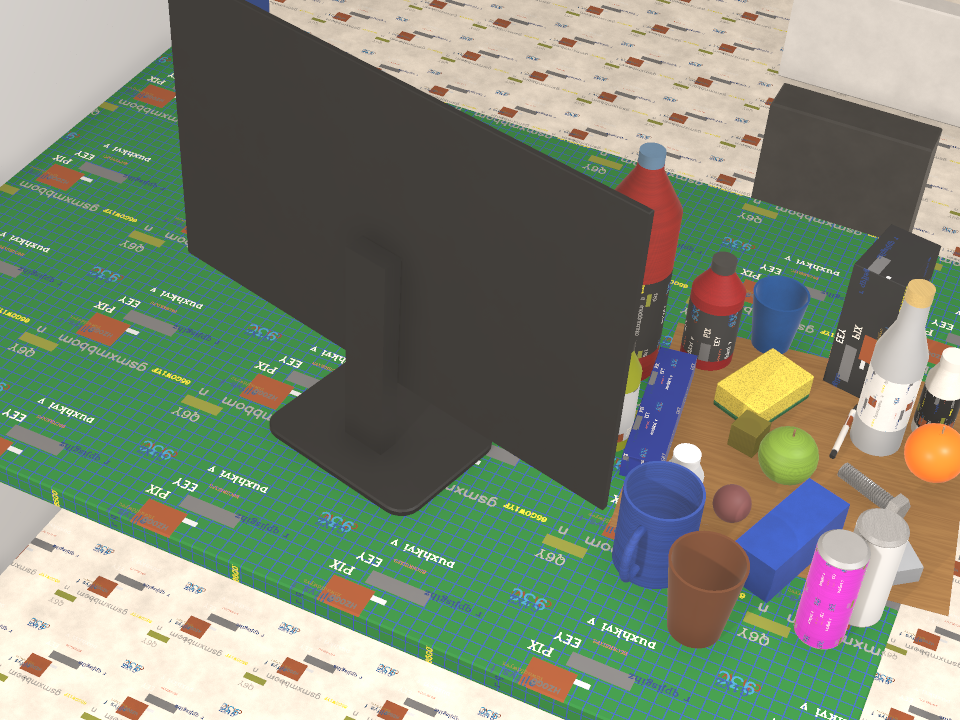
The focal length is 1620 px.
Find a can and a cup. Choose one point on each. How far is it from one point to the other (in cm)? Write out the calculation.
Can: at (831, 588), depth: about 161.2 cm
Cup: at (705, 570), depth: about 168.0 cm
Difference across the image: about 11.6 cm
Depth difference = 168.0 - 161.2 = 6.8 cm
Straight-line distance = sqrt(difference across the image^2 + depth difference^2) = sqrt(11.6^2 + 6.8^2) = 13.4 cm
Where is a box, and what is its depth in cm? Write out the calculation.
Position in the image: (875, 302)
Edge pixels: (826, 381), (914, 235)
Size in the image = sqrt((914 - 826)^2 + (381 - 235)^2) = 170 px
Actual size: about 20.6 cm
Depth = focal length * actual size / size in the image = 1620 * 20.6 / 170 = 196.3 cm
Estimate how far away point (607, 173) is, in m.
2.285
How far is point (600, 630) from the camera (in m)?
1.681
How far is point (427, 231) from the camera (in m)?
1.623
